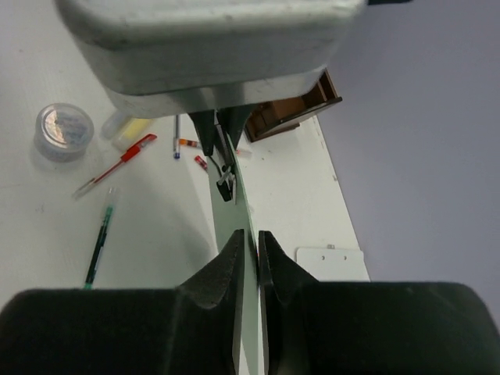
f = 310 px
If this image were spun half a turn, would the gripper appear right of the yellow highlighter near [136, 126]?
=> No.
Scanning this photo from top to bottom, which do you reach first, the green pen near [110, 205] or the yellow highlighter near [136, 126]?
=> The yellow highlighter.
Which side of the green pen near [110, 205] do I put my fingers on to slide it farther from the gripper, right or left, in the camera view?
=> Right.
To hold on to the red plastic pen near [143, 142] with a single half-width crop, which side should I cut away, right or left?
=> Right.
